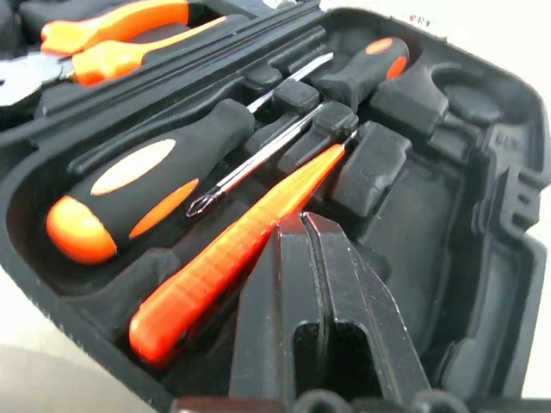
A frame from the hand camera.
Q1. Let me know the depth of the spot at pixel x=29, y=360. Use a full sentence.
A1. The range from the camera to the spot at pixel x=29, y=360 is 0.095 metres.

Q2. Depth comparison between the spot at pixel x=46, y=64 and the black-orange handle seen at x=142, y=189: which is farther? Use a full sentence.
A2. Depth comparison of the spot at pixel x=46, y=64 and the black-orange handle seen at x=142, y=189: the farther is the spot at pixel x=46, y=64.

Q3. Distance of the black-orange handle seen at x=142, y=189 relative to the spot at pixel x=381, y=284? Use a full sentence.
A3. A string stretched from the spot at pixel x=381, y=284 to the black-orange handle seen at x=142, y=189 would measure 0.072 metres.

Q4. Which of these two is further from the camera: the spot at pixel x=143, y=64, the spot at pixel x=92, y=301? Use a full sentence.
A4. Between the spot at pixel x=143, y=64 and the spot at pixel x=92, y=301, the more distant from the lens is the spot at pixel x=143, y=64.

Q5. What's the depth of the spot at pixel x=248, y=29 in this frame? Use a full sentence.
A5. From the lens, the spot at pixel x=248, y=29 is about 0.171 metres away.

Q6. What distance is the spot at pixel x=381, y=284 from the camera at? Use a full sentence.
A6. The distance between the lens and the spot at pixel x=381, y=284 is 0.068 metres.

